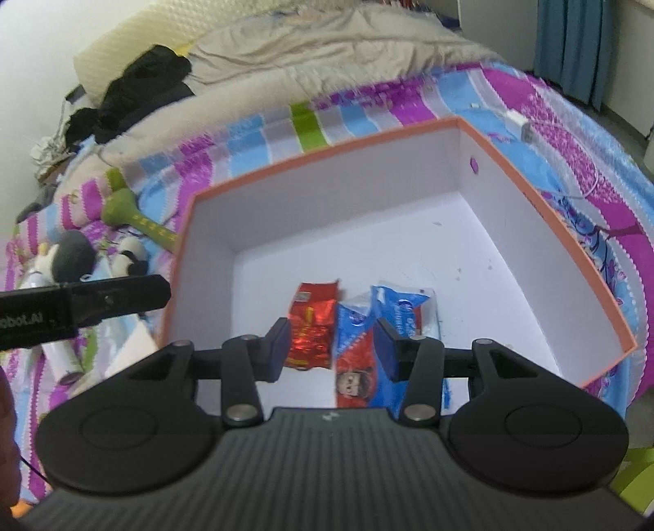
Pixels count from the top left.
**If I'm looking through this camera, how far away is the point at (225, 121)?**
Its depth is about 21.7 in.

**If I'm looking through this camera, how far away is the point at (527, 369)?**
Its depth is about 2.8 in.

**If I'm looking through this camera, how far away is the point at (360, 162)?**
Its depth is about 12.6 in.

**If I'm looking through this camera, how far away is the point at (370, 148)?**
Its depth is about 12.1 in.

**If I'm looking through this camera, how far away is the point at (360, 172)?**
Its depth is about 13.0 in.

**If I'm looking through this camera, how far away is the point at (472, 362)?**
Its depth is about 3.4 in.

